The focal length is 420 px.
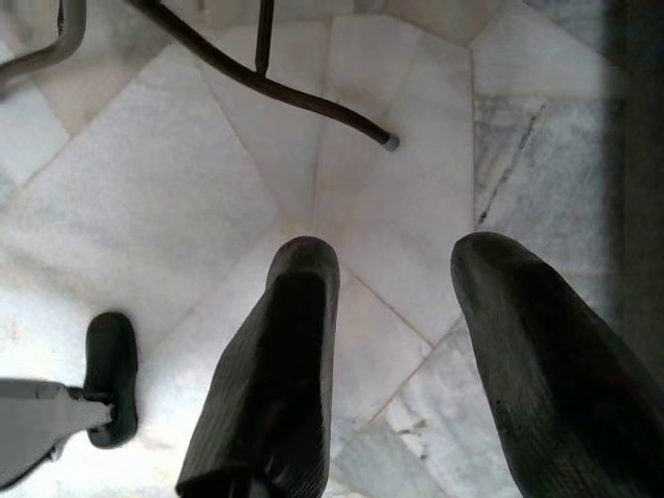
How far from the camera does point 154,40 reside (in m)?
0.659

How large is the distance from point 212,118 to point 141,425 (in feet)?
1.559

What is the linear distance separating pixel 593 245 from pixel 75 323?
0.816 metres

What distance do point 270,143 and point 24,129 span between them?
14.83 inches

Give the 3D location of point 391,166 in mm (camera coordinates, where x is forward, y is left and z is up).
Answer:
(666, -92, 123)

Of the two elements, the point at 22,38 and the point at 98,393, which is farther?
the point at 22,38

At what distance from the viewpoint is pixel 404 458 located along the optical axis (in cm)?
63.8

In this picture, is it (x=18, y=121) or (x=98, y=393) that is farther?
(x=18, y=121)

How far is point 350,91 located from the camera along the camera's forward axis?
26.42 inches

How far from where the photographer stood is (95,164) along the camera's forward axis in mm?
643

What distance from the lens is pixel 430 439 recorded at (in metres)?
0.640

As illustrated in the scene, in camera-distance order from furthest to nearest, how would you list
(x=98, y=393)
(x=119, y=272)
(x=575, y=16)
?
(x=575, y=16), (x=119, y=272), (x=98, y=393)

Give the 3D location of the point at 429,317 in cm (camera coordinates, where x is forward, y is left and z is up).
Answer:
(65.0, -14.8, -11.4)

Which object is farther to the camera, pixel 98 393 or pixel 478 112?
pixel 478 112

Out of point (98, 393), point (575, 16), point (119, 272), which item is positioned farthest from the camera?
point (575, 16)

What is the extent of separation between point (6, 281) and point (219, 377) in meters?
0.734

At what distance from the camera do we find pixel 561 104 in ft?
2.274

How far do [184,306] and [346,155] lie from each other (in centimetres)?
34.0

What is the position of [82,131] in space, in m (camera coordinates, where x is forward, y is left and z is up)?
(0.646, 0.387, 0.175)

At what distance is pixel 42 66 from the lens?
0.537 meters

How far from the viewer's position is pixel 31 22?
653mm

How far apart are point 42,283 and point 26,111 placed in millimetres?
266

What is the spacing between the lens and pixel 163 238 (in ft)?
2.098
